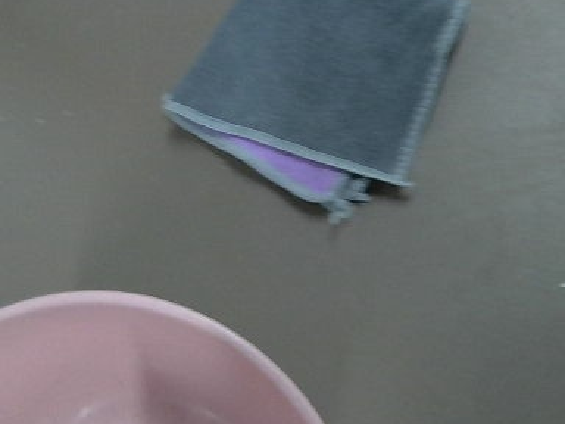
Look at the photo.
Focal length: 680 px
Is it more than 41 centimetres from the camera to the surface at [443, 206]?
Nope
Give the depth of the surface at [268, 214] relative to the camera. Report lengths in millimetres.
~338 millimetres
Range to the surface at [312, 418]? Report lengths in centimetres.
~17.1 centimetres
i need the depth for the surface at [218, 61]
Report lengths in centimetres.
~36.7 centimetres
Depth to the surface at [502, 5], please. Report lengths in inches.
~13.7 inches
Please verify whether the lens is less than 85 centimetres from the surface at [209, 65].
Yep
